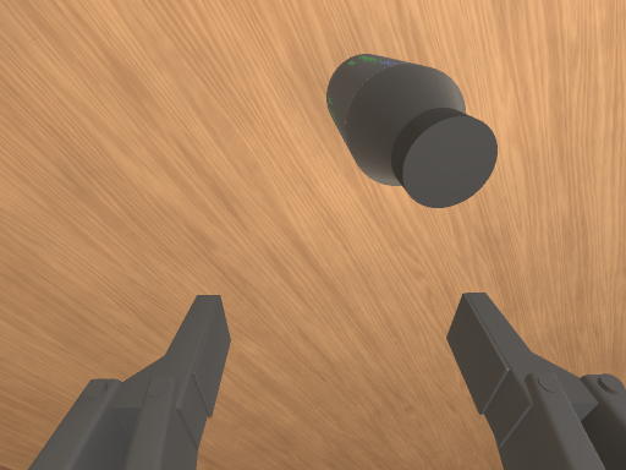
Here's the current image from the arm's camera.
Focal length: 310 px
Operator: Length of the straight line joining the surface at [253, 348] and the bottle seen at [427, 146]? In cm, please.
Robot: 30.7 cm
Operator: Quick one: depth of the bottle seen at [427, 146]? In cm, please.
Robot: 9.4 cm
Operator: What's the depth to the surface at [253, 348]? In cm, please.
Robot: 34.2 cm
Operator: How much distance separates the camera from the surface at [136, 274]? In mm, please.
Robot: 278 mm
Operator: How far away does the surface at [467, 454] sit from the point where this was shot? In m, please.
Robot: 0.529 m
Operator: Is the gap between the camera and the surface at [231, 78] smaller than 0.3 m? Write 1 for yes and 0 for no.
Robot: 1
